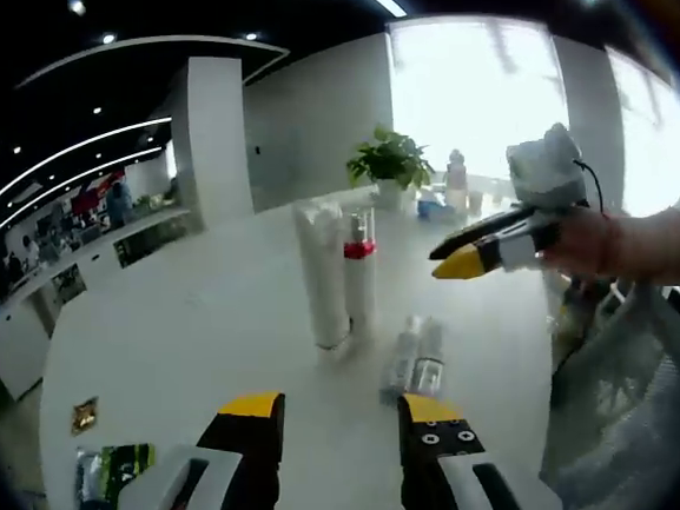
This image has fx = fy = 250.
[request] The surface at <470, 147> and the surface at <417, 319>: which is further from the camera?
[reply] surface at <470, 147>
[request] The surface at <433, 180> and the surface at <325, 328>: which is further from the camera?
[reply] surface at <433, 180>
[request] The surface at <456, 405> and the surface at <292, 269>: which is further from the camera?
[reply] surface at <292, 269>
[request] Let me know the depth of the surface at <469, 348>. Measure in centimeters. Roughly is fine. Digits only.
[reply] 27
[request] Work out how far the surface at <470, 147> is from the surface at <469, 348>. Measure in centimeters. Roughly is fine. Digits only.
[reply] 215
